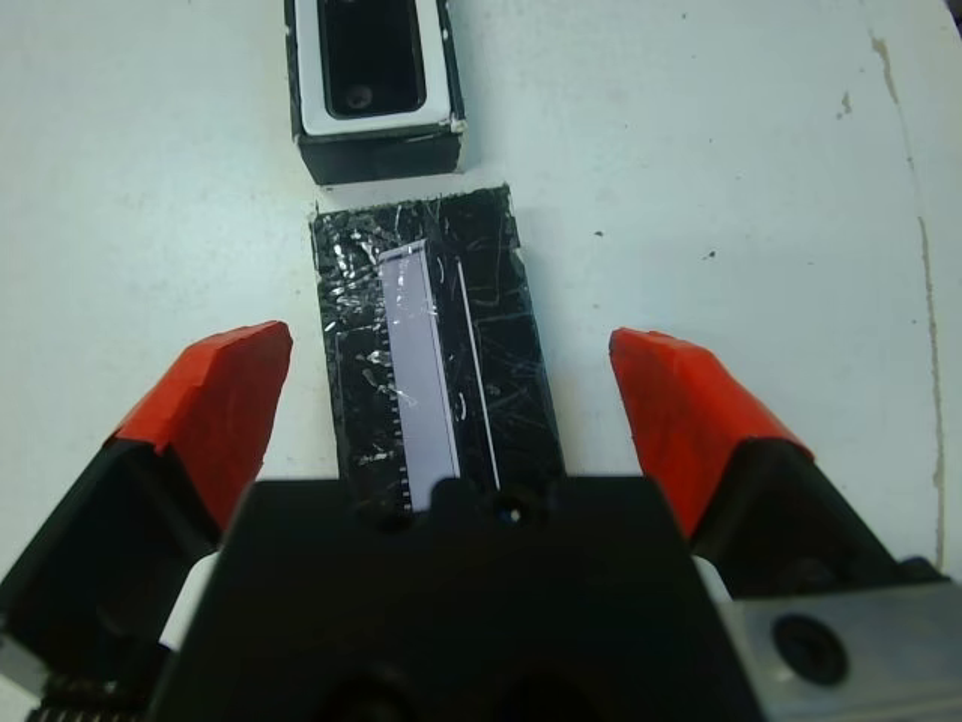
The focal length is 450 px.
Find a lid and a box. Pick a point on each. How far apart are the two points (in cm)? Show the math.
Lid: pixel (438, 348), depth ≈ 11.7 cm
Box: pixel (376, 130), depth ≈ 12.9 cm
Gap across the image ≈ 6.6 cm
Depth gap = 12.9 − 11.7 = 1.2 cm
Total distance = √(gap across the image² + depth gap²) = √(6.6² + 1.2²) = 6.7 cm
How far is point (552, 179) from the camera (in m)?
0.150
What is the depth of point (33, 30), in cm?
16.2
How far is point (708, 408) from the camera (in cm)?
8.1
